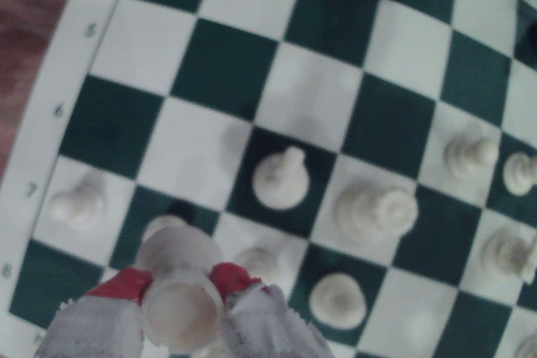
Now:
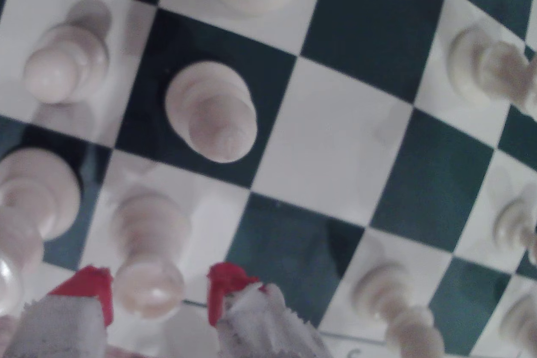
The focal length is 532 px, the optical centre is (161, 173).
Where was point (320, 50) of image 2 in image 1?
[402, 261]
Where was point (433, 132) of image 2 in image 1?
[470, 303]
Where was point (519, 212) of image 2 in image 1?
[531, 344]
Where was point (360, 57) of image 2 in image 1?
[426, 262]
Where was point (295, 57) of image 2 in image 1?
[387, 267]
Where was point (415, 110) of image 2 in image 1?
[459, 291]
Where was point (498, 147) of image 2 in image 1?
[517, 305]
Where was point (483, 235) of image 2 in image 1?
out of view
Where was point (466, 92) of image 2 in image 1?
[492, 273]
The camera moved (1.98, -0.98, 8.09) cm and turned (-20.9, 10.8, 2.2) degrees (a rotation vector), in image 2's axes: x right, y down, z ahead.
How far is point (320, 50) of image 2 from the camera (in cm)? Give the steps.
Same point in image 1: (402, 261)
Lens distortion: too large to triangulate
Depth by eye ~ 12.3 cm
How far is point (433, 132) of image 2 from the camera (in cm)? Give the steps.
Same point in image 1: (470, 303)
Lens distortion: too large to triangulate
Depth by eye ~ 13.0 cm
